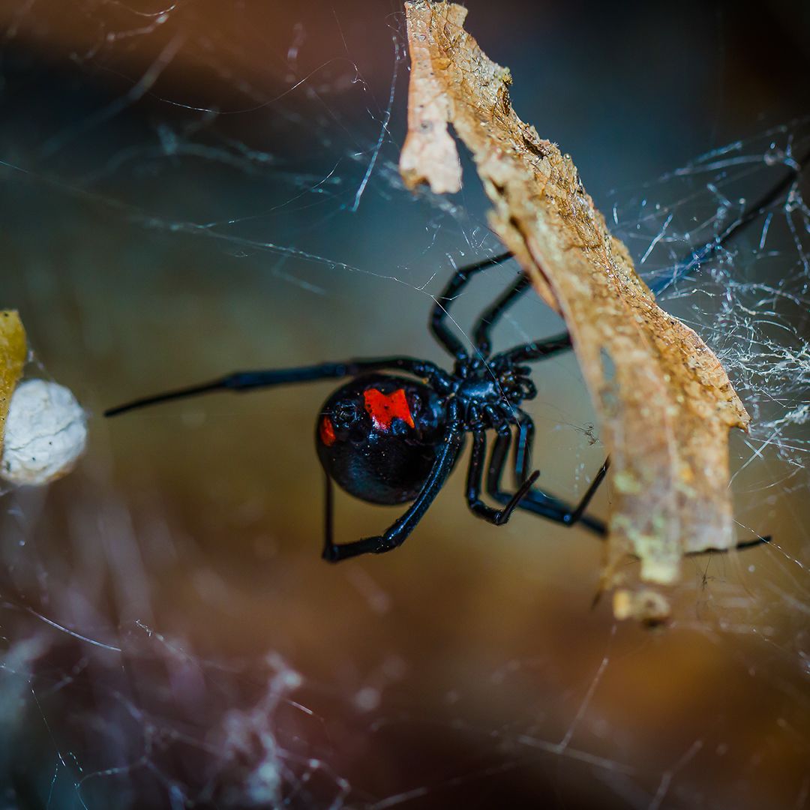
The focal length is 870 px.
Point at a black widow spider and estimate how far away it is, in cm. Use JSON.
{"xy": [439, 416], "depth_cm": 5.8}
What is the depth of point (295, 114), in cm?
7.2
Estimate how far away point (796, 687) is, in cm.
6.3
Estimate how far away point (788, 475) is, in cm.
6.1
